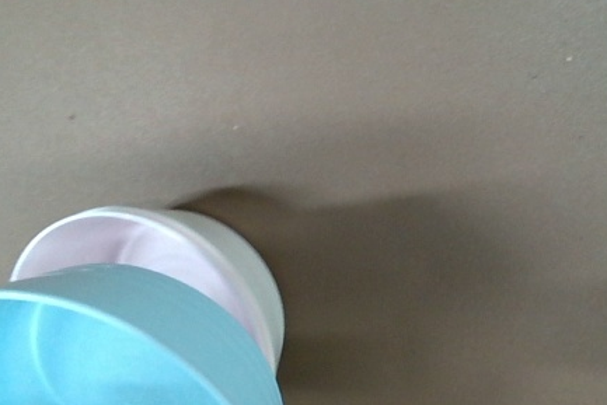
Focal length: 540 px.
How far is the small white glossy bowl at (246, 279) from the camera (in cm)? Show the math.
True size ≈ 9.9 cm
Opposite edges: (47, 227), (282, 306)
Size in pixels = √((282 − 47)² + (306 − 227)²) = 248 px
Distance = focal length × true size ÷ size in pixels = 540 × 9.9 ÷ 248 = 21.6 cm
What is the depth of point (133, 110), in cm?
23.9
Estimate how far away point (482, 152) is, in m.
0.204
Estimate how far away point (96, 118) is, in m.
0.245
